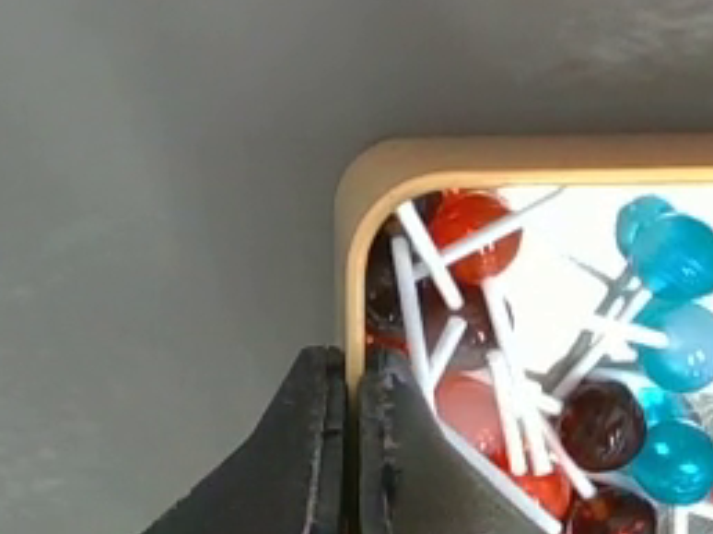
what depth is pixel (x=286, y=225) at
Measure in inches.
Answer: around 6.9 in
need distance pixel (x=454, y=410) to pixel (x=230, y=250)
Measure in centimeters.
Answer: around 4.4 cm
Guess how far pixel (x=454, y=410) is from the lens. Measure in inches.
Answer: around 6.7 in
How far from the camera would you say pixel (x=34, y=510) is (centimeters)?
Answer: around 18.3 cm
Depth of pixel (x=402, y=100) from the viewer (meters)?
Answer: around 0.173 m
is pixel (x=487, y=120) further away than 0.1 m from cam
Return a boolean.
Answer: true
